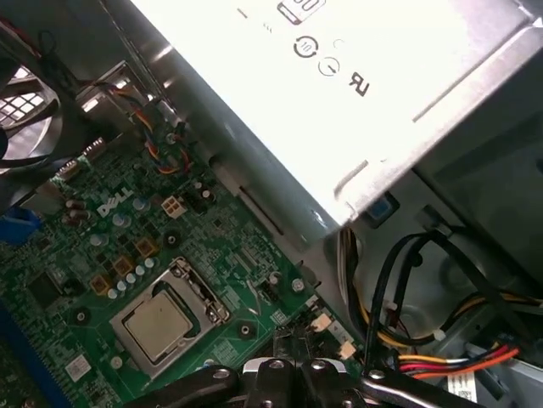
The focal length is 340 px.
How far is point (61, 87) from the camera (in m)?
0.144
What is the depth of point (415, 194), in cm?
23.6
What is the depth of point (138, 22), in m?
0.109
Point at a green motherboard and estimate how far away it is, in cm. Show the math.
Position in the image: (142, 242)
Endpoints: (39, 357), (238, 198)
Size in pixels = √((238 − 39)² + (357 − 198)²) = 255 px
Real size ≈ 16.2 cm
Distance from the camera = focal length × real size ÷ size in pixels = 340 × 16.2 ÷ 255 = 21.6 cm
